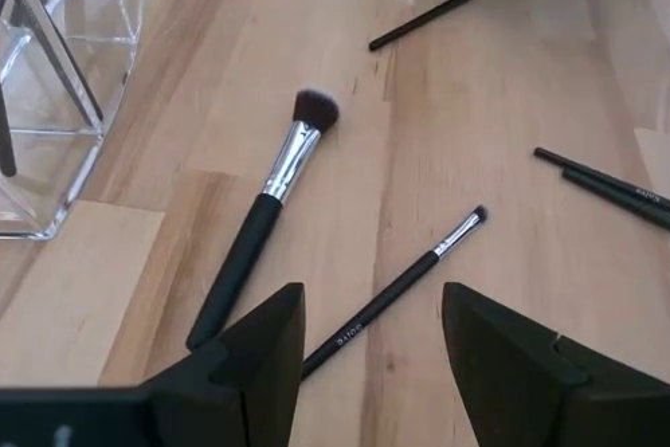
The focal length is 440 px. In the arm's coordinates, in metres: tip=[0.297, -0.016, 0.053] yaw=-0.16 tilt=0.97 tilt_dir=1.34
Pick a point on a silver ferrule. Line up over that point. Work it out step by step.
Silver ferrule: at (301, 140)
Going straight down, the gripper lands at: (349, 376)
Gap right in the picture ~ -0.022 m
Gap up in the picture ~ 0.106 m
Picture right, in the arm's axes = (cos(yaw), sin(yaw)) = (cos(-0.16), sin(-0.16)) = (0.987, -0.159)
Picture up, in the arm's axes = (-sin(yaw), cos(yaw)) = (0.159, 0.987)
Move = gap right * picture right + gap up * picture up = -0.022 * (0.987, -0.159) + 0.106 * (0.159, 0.987) = (-0.005, 0.108) m
Target = tip + move = (0.297, -0.016) + (-0.005, 0.108) = (0.292, 0.092) m
Distance to move = sqrt((-0.005)**2 + 0.108**2) = 0.108 m
Lined up to begin with (within 0.02 m)? 0.108 >= 0.02, so no
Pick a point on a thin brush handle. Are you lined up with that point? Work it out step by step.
Thin brush handle: at (235, 270)
Going straight down, the gripper lands at: (349, 376)
Gap right in the picture ~ -0.045 m
Gap up in the picture ~ 0.037 m
Picture right, in the arm's axes = (cos(yaw), sin(yaw)) = (cos(-0.16), sin(-0.16)) = (0.987, -0.159)
Picture up, in the arm's axes = (-sin(yaw), cos(yaw)) = (0.159, 0.987)
Move = gap right * picture right + gap up * picture up = -0.045 * (0.987, -0.159) + 0.037 * (0.159, 0.987) = (-0.039, 0.044) m
Target = tip + move = (0.297, -0.016) + (-0.039, 0.044) = (0.258, 0.028) m
Distance to move = sqrt((-0.039)**2 + 0.044**2) = 0.059 m
Lined up (within 0.02 m)? 0.059 >= 0.02, so no
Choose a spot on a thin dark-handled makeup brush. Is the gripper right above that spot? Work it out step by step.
Thin dark-handled makeup brush: at (316, 110)
Going straight down, the gripper lands at: (349, 376)
Gap right in the picture ~ -0.016 m
Gap up in the picture ~ 0.124 m
Picture right, in the arm's axes = (cos(yaw), sin(yaw)) = (cos(-0.16), sin(-0.16)) = (0.987, -0.159)
Picture up, in the arm's axes = (-sin(yaw), cos(yaw)) = (0.159, 0.987)
Move = gap right * picture right + gap up * picture up = -0.016 * (0.987, -0.159) + 0.124 * (0.159, 0.987) = (0.004, 0.125) m
Target = tip + move = (0.297, -0.016) + (0.004, 0.125) = (0.301, 0.109) m
Distance to move = sqrt(0.004**2 + 0.125**2) = 0.125 m
Lined up (within 0.02 m)? 0.125 >= 0.02, so no
